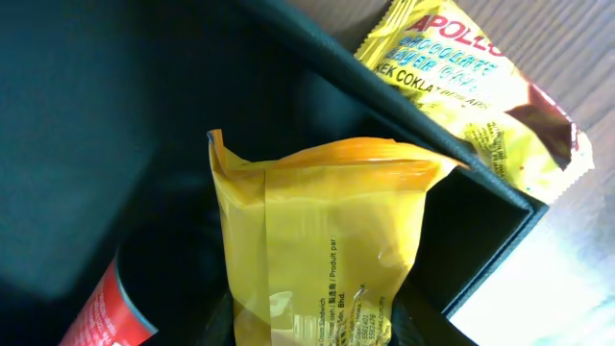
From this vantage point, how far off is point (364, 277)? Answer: 72 millimetres
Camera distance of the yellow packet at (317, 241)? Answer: 70 millimetres
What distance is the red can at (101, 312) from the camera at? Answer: 101 millimetres
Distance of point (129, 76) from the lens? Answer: 139 millimetres
